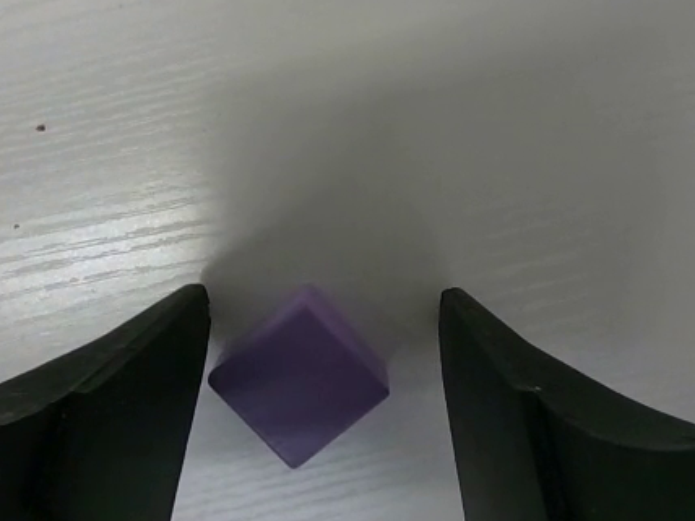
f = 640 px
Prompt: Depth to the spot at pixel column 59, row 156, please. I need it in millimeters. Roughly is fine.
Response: roughly 144 mm

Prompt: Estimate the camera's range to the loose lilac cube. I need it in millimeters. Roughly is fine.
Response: roughly 140 mm

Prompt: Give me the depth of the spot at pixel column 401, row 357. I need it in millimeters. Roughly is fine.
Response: roughly 154 mm

